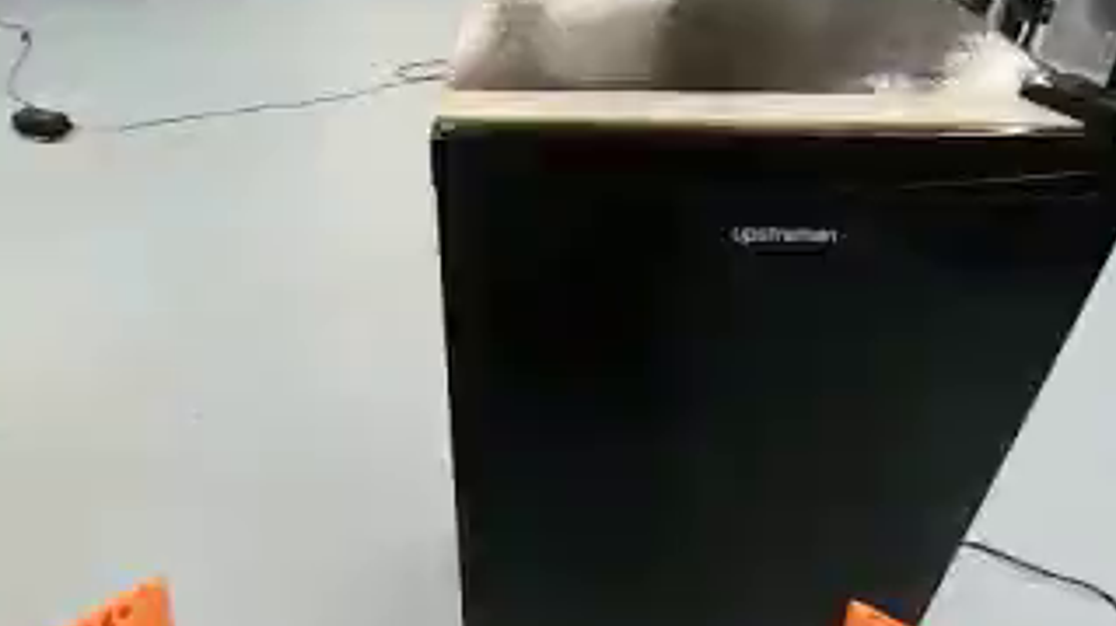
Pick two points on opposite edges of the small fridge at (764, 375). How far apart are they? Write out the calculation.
Actual size ≈ 44.8 cm
Opposite edges: (446, 375), (1047, 375)
Size in the image = 1047 - 446 = 601 px
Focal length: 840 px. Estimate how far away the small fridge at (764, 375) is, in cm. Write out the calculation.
Depth = focal length × actual size / size in the image = 840 × 44.8 / 601 = 62.6 cm
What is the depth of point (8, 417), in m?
1.497
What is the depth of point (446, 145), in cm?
53.2
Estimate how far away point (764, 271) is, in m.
0.570
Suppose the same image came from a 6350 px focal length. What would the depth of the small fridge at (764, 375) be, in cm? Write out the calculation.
Depth = focal length × actual size / size in the image = 6350 × 44.8 / 601 = 473.3 cm
